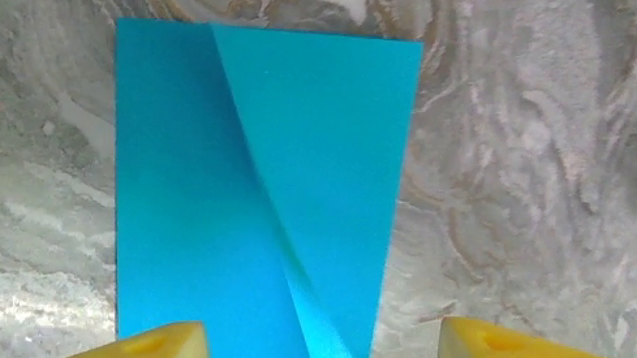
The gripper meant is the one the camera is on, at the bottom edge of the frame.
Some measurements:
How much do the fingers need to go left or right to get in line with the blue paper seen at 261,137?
Close to 0.017 metres left.
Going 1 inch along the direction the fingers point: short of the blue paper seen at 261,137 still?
yep
